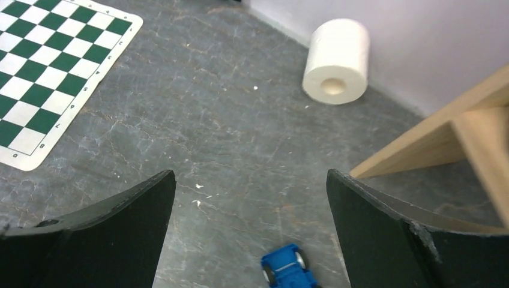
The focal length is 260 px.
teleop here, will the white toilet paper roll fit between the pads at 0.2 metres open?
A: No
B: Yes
B

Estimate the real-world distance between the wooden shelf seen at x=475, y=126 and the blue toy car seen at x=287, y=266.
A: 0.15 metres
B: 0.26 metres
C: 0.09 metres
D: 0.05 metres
B

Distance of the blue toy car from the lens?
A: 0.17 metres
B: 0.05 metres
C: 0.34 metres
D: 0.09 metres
C

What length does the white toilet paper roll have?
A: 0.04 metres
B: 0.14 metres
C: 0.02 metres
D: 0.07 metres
B

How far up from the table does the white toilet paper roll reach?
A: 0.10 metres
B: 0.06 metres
A

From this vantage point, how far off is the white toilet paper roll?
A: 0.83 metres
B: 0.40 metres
B

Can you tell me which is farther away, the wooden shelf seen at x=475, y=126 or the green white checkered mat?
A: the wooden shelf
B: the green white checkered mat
B

